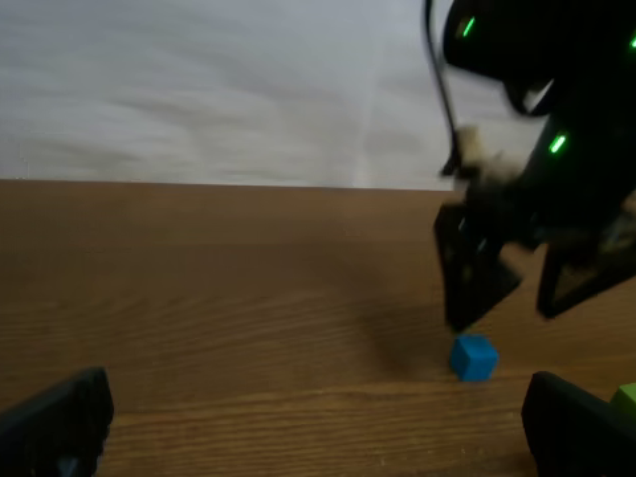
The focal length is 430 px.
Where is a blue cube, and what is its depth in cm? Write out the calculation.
Pixel: (473, 351)
Edge pixels: (451, 358), (497, 358)
Apparent size = 497 - 451 = 46 px
True size ≈ 3.6 cm
Depth = focal length * true size / apparent size = 430 * 3.6 / 46 = 33.7 cm
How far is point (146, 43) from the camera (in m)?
0.520
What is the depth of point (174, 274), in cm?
42.9
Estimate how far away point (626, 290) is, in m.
0.518
